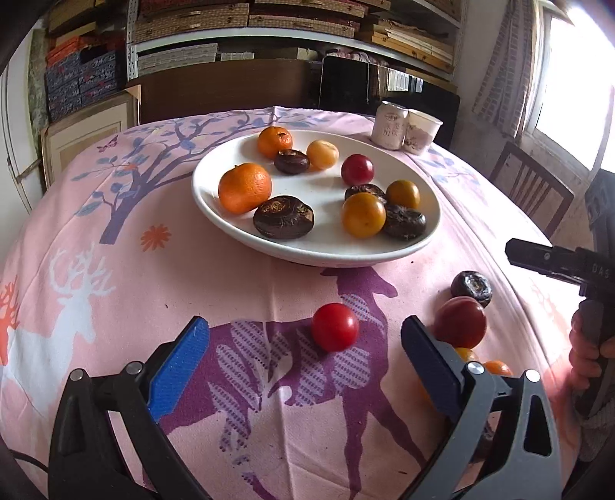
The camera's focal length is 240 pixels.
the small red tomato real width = 28 mm
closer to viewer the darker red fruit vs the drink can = the darker red fruit
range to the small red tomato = 125 mm
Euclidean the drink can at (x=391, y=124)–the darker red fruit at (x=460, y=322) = 382 mm
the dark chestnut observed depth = 160 mm
